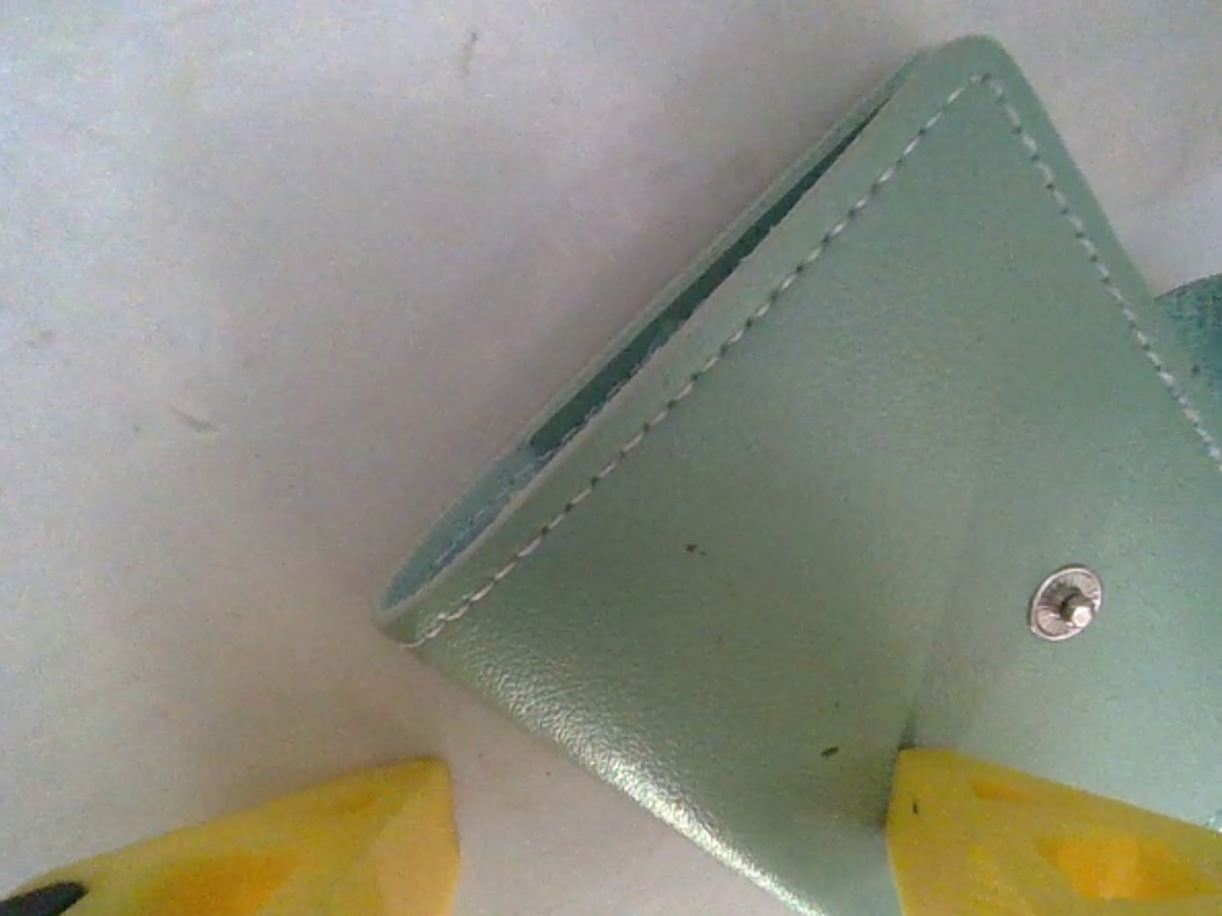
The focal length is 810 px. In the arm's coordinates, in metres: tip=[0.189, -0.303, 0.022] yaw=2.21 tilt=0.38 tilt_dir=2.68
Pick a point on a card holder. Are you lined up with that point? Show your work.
Card holder: at (884, 512)
Going straight down, the gripper lands at: (671, 792)
Offset right in the image ≈ 0.020 m
Offset up in the image ≈ 0.035 m
Image right, in the arm's axes = (cos(yaw), sin(yaw)) = (cos(2.21), sin(2.21)) = (-0.597, 0.803)
Image up, in the arm's axes = (-sin(yaw), cos(yaw)) = (-0.803, -0.597)
Move = offset right · image right + offset up · image up = 0.020 · (-0.597, 0.803) + 0.035 · (-0.803, -0.597) = (-0.040, -0.005) m
Goal = tip + move = (0.189, -0.303) + (-0.040, -0.005) = (0.149, -0.308) m
Length of the move = √((-0.040)² + (-0.005)²) = 0.040 m
Lined up (within 0.02 m)? 0.040 ≥ 0.02, so no
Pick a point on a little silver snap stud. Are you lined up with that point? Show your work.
Little silver snap stud: at (1062, 602)
Going straight down, the gripper lands at: (671, 792)
Offset right in the image ≈ 0.044 m
Offset up in the image ≈ 0.021 m
Image right, in the arm's axes = (cos(yaw), sin(yaw)) = (cos(2.21), sin(2.21)) = (-0.597, 0.803)
Image up, in the arm's axes = (-sin(yaw), cos(yaw)) = (-0.803, -0.597)
Move = offset right · image right + offset up · image up = 0.044 · (-0.597, 0.803) + 0.021 · (-0.803, -0.597) = (-0.043, 0.023) m
Goal = tip + move = (0.189, -0.303) + (-0.043, 0.023) = (0.146, -0.280) m
Length of the move = √((-0.043)² + 0.023²) = 0.049 m
Lined up (within 0.02 m)? 0.049 ≥ 0.02, so no
